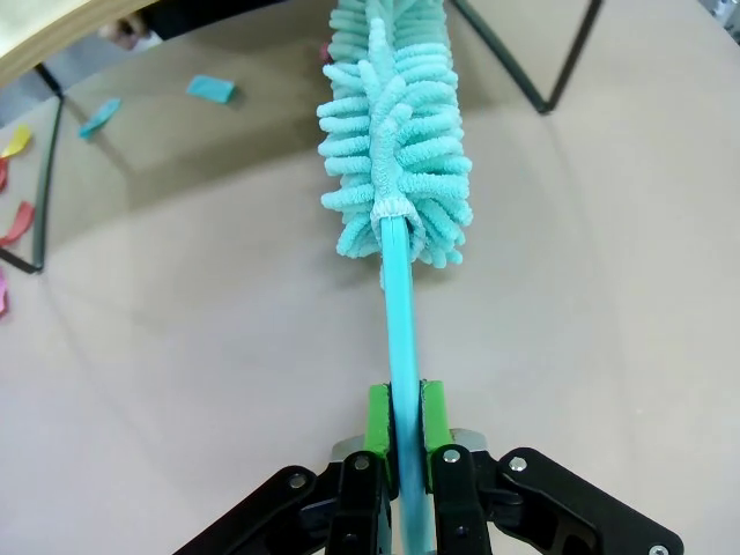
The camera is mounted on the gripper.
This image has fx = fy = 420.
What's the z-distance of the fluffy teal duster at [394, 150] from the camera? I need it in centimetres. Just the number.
15.4
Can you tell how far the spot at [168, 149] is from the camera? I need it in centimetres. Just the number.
27.2
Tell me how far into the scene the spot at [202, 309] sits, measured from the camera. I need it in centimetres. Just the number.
23.3
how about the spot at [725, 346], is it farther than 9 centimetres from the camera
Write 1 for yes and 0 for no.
1
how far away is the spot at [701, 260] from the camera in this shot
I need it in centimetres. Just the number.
24.3
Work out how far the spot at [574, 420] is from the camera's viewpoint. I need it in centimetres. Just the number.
21.2
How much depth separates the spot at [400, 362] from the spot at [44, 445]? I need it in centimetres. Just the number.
6.5
